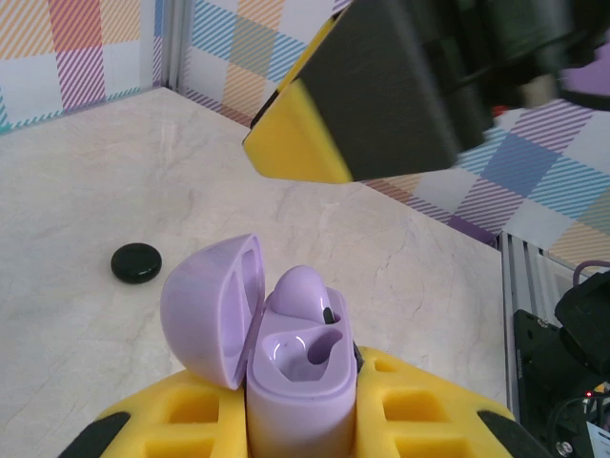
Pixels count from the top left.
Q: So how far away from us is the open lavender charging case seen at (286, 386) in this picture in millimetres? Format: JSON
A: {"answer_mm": 60}
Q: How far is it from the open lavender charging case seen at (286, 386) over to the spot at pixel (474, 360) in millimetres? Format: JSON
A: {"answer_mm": 445}
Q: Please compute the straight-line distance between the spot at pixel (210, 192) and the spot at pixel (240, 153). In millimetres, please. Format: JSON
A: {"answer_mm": 133}
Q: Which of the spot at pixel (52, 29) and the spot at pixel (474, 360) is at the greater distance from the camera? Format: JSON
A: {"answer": "spot at pixel (52, 29)"}
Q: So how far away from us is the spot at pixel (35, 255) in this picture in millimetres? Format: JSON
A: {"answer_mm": 374}
